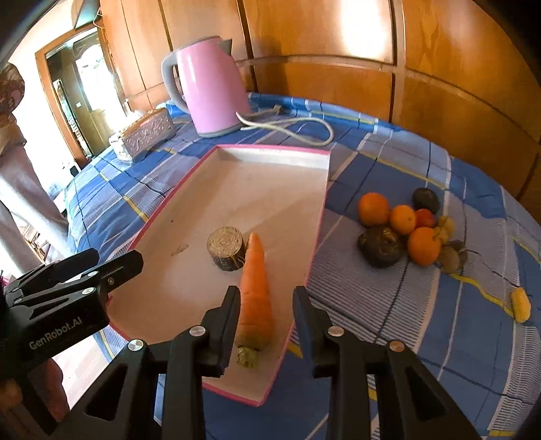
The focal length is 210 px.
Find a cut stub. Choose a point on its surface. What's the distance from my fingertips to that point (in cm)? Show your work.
Where the fingertips would meet: pixel (268, 293), depth ≈ 12.9 cm
Cut stub: pixel (226, 248), depth ≈ 18.6 cm
Forward = object depth - fingertip depth = 18.6 - 12.9 = 5.7 cm
Right of the fingertips ≈ -3.8 cm
Down from the fingertips ≈ -2.6 cm
Distance = √(forward² + right² + down²) = √(5.7² + (-3.8)² + (-2.6)²) = 7.3 cm
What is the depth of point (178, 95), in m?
0.410
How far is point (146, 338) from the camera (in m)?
0.161
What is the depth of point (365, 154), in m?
0.311
